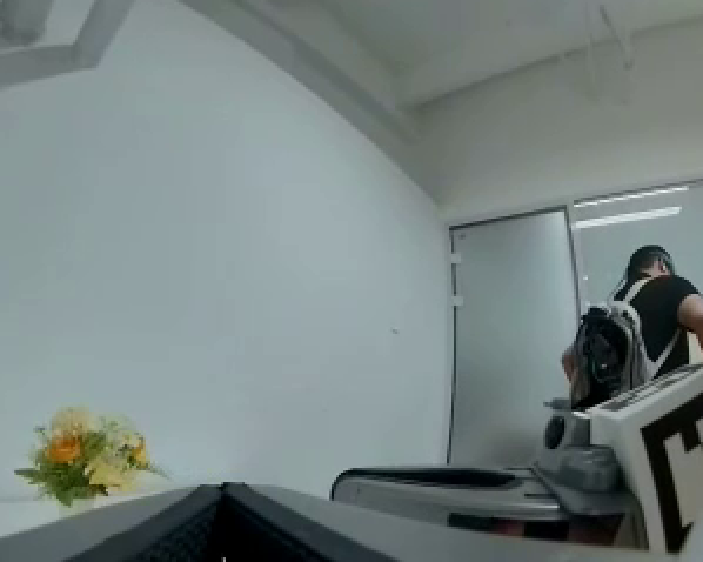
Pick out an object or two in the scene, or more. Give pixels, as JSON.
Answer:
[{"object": "backpack", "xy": [603, 356]}]

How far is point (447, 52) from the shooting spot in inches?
108.50

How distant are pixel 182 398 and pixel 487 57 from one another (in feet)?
10.166

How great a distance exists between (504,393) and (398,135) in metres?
2.043

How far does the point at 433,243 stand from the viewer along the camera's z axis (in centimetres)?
266.7

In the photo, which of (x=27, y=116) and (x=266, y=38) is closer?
(x=27, y=116)

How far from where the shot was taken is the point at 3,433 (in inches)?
18.88

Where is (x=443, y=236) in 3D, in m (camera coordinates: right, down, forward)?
(0.706, -0.338, 2.864)

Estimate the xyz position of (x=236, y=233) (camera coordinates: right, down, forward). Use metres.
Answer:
(-0.378, -0.164, 1.152)

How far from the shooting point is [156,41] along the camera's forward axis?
3.211 feet

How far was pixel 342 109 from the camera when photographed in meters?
2.209

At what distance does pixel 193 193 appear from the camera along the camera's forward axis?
1028 mm

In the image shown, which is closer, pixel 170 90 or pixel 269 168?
pixel 170 90

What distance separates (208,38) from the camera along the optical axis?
118.5 centimetres

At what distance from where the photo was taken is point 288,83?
1.555 m

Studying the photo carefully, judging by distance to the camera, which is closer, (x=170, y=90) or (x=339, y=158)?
(x=170, y=90)

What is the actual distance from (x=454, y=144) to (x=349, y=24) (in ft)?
4.078

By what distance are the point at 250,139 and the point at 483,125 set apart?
2.276 metres
